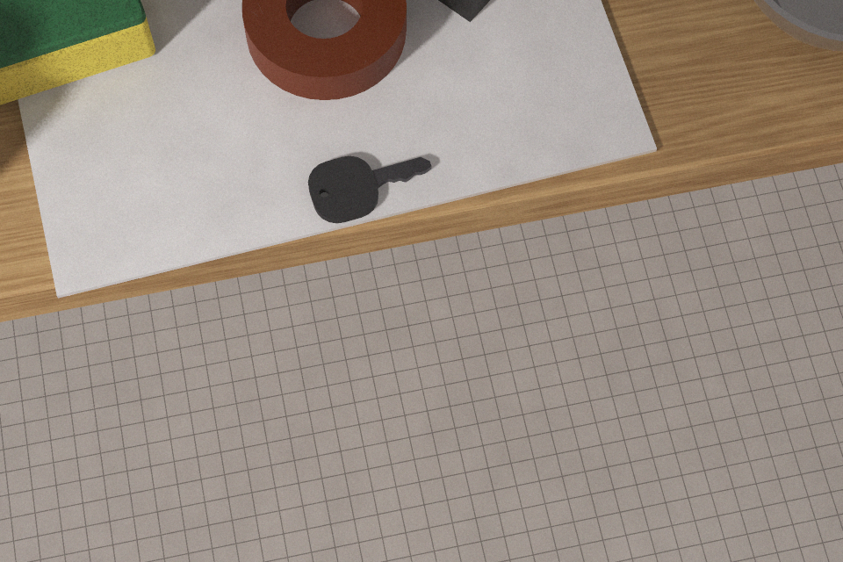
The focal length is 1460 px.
* **camera-to-key located at (356,185) distance:** 59.4cm.
* **depth of the point at (58,22):** 58.7cm.
* **Euclidean distance the key located at (356,185) to the point at (323,97):** 4.4cm.
* **range to the point at (323,97):** 61.1cm.
* **camera-to-point at (363,190) distance:** 59.3cm.
* **the point at (794,78) distance from viewpoint:** 62.3cm.
* **the point at (23,242) observed depth:** 58.9cm.
* **the point at (46,64) camera range:** 59.4cm.
